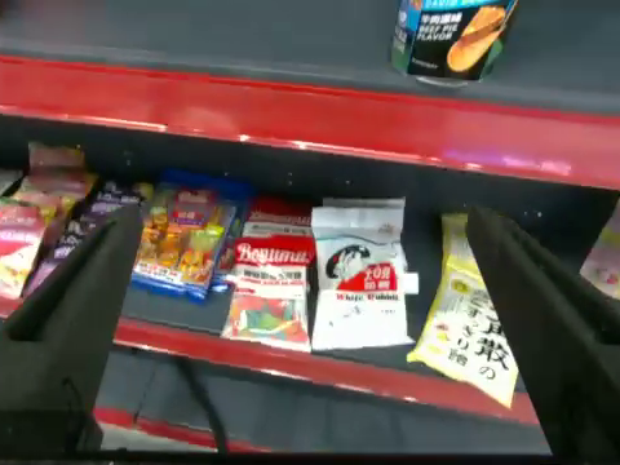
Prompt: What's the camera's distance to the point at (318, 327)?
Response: 59.5 cm.

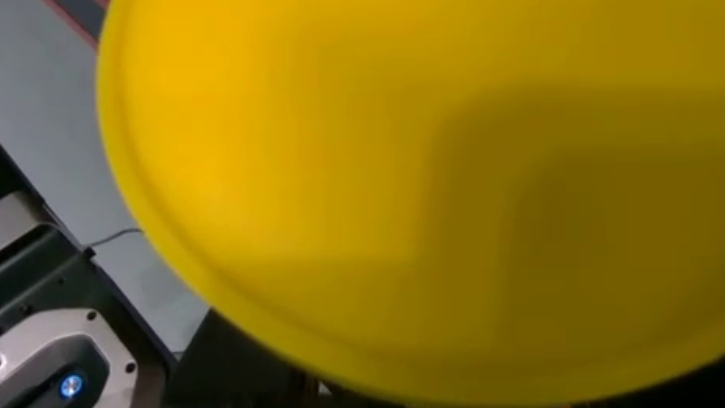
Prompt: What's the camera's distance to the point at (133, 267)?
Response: 135.1 cm.

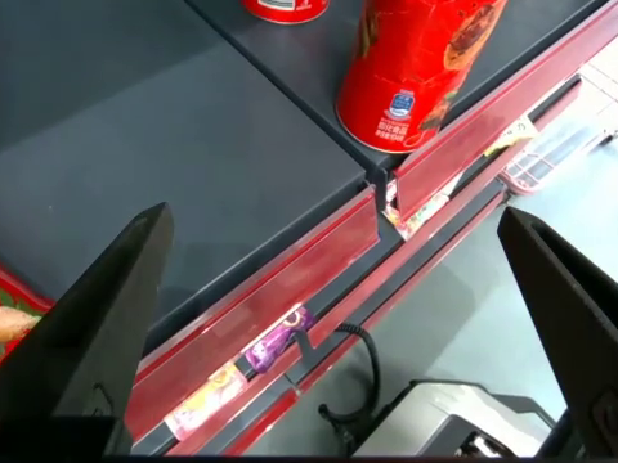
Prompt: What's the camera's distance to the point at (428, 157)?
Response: 26.1 cm.

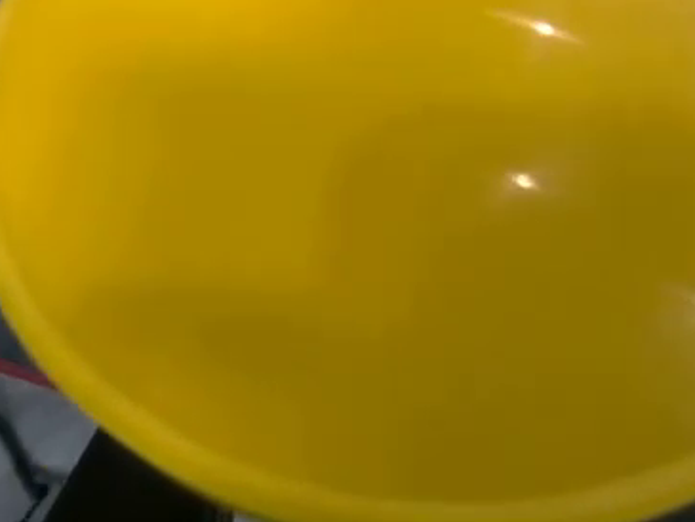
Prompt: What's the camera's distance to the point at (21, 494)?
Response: 101.4 cm.

